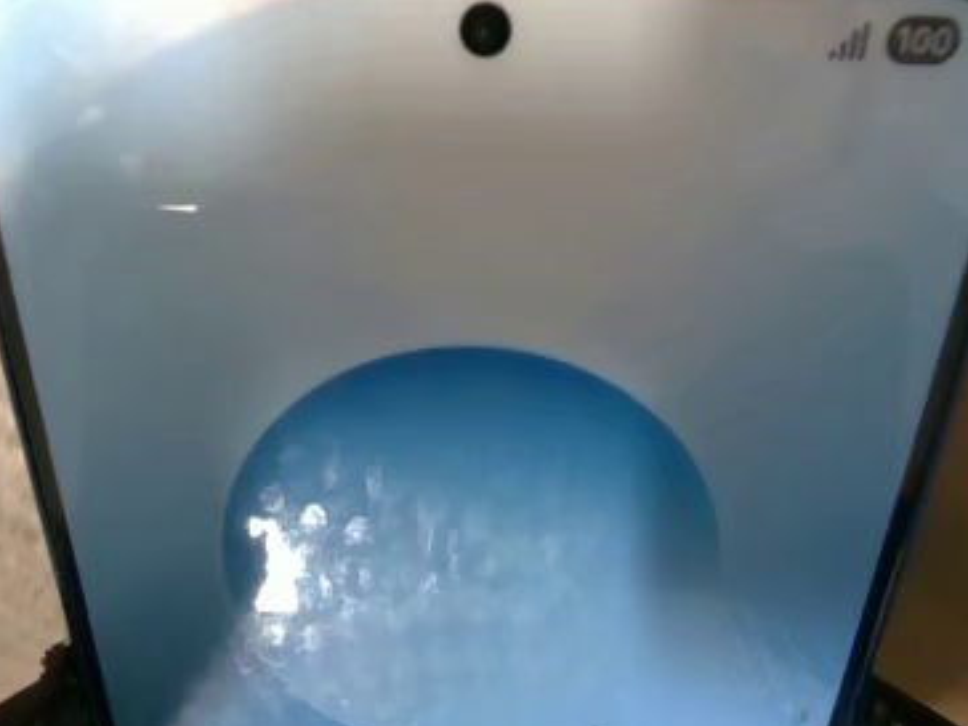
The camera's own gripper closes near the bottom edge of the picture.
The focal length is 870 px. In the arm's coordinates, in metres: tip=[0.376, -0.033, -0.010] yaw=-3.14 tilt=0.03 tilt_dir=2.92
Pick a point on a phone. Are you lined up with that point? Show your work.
Phone: pixel (493, 230)
Going straight down, the gripper lands at: (458, 719)
Gap right in the picture ≈ 0.003 m
Gap up in the picture ≈ 0.055 m
Picture right, in the arm's axes = (cos(yaw), sin(yaw)) = (cos(-3.14), sin(-3.14)) = (-1.000, -0.002)
Picture up, in the arm's axes = (-sin(yaw), cos(yaw)) = (0.002, -1.000)
Move = gap right · picture right + gap up · picture up = 0.003 · (-1.000, -0.002) + 0.055 · (0.002, -1.000) = (-0.003, -0.055) m
Target = tip + move = (0.376, -0.033) + (-0.003, -0.055) = (0.373, -0.088) m
Length of the move = √((-0.003)² + (-0.055)²) = 0.055 m
Lined up (within 0.02 m)? 0.055 ≥ 0.02, so no
